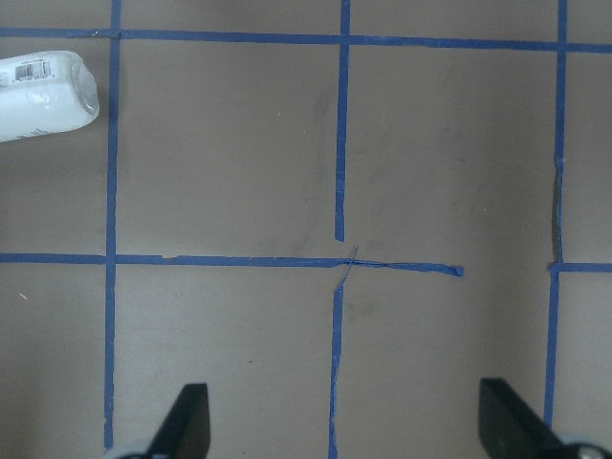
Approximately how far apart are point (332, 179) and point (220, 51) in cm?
18.0

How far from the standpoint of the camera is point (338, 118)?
474 millimetres

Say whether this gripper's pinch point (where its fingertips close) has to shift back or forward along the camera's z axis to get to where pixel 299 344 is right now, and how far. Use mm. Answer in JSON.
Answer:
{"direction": "forward", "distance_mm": 316}

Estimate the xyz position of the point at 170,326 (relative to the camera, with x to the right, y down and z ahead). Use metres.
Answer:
(-0.145, 0.101, 0.472)

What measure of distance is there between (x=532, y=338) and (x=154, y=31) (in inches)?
20.59

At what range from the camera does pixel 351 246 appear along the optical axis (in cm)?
47.7

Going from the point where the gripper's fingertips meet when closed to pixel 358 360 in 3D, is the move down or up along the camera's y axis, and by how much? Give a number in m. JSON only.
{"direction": "down", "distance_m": 0.082}

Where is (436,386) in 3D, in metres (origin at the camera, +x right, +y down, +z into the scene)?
(0.140, 0.169, 0.482)

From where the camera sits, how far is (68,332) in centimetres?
46.9

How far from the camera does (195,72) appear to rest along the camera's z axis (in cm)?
46.8

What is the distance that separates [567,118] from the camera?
481mm

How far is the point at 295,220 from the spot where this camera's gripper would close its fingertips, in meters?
0.322

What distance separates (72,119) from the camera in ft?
1.369

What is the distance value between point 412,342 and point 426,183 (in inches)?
6.81

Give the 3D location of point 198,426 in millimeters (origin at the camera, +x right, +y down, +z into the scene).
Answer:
(-33, 58, 133)

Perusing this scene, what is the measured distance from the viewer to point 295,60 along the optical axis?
471 millimetres

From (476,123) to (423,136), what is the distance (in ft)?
0.196

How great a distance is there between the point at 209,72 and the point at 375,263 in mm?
269

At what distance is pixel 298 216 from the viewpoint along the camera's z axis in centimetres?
47.4

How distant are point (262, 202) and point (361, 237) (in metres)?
0.113

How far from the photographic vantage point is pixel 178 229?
47.1 centimetres

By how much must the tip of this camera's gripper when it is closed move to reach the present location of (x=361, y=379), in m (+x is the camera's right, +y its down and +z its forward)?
(0.047, 0.102, 0.319)
